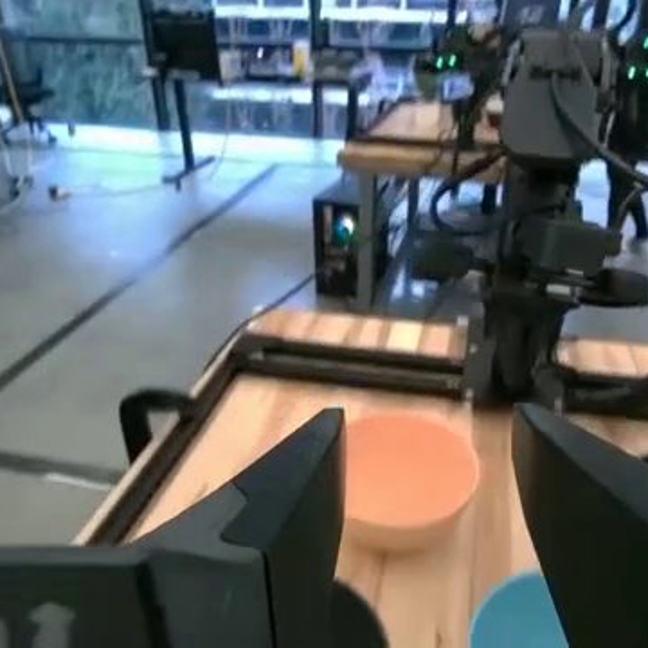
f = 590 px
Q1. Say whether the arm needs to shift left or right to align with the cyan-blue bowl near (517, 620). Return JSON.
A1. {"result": "right"}

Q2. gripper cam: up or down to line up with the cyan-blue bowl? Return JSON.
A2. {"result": "down"}

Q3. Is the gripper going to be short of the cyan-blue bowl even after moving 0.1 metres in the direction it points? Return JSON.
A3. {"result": true}

